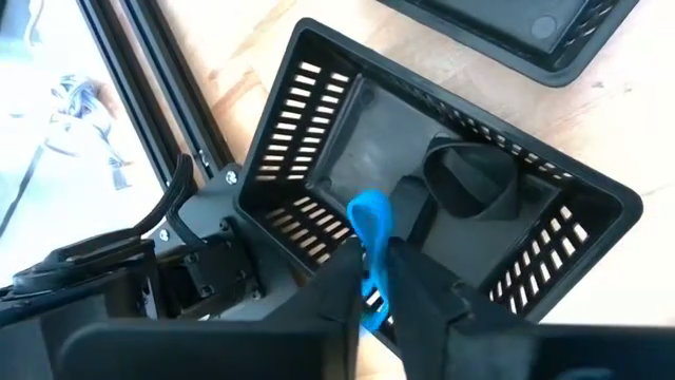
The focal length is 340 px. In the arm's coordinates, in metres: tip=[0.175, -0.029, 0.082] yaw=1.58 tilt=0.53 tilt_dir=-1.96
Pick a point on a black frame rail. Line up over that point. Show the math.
Black frame rail: at (209, 149)
Spot straight below the gripper: (433, 208)
Offset right in the image ≈ -0.173 m
Offset up in the image ≈ 0.030 m
Image right, in the arm's axes = (cos(yaw), sin(yaw)) = (cos(1.58), sin(1.58)) = (-0.009, 1.000)
Image up, in the arm's axes = (-sin(yaw), cos(yaw)) = (-1.000, -0.009)
Move = offset right * image right + offset up * image up = -0.173 * (-0.009, 1.000) + 0.030 * (-1.000, -0.009) = (-0.028, -0.173) m
Target = tip + move = (0.175, -0.029) + (-0.028, -0.173) = (0.147, -0.202) m
Distance to move = sqrt((-0.028)^2 + (-0.173)^2) = 0.175 m
Lined up already (within 0.02 m)? 0.175 >= 0.02, so no
